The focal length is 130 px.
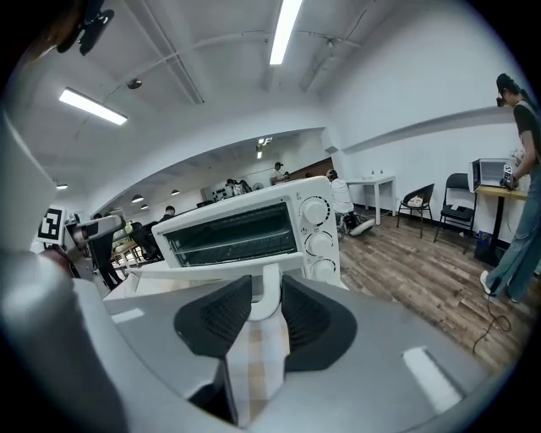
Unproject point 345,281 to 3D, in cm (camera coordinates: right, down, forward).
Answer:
(76.4, 68.9, 109.9)

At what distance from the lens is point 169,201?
4.165 m

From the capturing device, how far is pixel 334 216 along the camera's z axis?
8.49 inches

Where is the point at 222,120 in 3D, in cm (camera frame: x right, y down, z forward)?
(-104.3, -204.4, 233.1)

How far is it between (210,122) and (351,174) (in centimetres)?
353.8

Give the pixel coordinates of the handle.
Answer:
(268, 292)

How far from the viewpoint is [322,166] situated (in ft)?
12.770

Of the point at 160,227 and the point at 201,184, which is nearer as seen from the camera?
the point at 160,227

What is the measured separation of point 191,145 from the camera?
234.4 centimetres

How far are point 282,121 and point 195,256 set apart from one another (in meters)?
3.164

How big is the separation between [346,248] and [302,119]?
287.5 cm

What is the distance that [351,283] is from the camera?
104.2cm

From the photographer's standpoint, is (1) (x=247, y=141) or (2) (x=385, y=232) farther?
(1) (x=247, y=141)

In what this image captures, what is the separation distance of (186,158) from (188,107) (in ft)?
4.136

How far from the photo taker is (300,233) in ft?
0.733

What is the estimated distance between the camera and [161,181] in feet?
12.778

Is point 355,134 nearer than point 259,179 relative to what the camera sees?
Yes

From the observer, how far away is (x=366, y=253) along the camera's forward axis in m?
1.337
